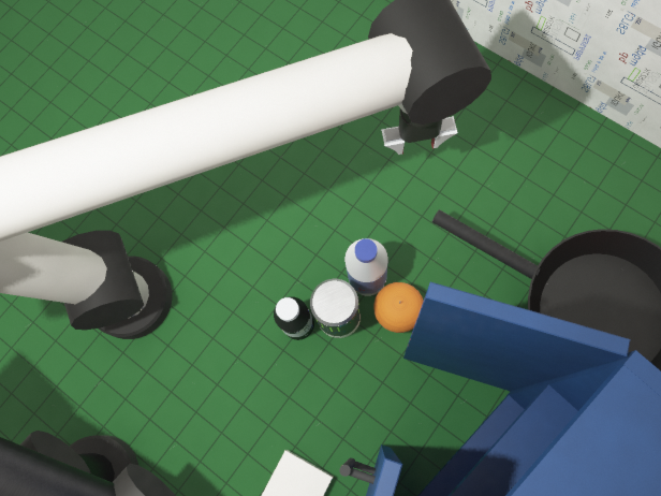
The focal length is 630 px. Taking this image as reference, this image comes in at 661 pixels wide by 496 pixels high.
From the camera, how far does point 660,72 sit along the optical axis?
0.876 meters

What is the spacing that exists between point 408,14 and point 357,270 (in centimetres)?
35.0

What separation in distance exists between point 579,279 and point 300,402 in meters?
0.462

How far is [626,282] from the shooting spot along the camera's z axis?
3.116 ft

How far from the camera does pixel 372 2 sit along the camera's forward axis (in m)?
1.123

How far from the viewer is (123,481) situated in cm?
71.3

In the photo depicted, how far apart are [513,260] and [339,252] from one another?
0.872 ft

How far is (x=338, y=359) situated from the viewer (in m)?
0.953

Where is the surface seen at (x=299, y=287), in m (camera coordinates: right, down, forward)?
(-0.048, 0.062, 0.988)

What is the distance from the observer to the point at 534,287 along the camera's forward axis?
3.044 ft

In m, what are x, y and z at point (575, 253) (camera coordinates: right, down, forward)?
(0.375, 0.009, 0.960)

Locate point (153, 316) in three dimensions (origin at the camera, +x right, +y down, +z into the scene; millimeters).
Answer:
(-267, 103, 956)

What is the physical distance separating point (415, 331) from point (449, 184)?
40.5cm

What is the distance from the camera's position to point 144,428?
0.945m

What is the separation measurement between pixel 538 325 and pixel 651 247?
0.534m

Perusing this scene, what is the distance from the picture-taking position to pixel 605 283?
3.121ft

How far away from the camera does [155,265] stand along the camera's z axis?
0.982 meters
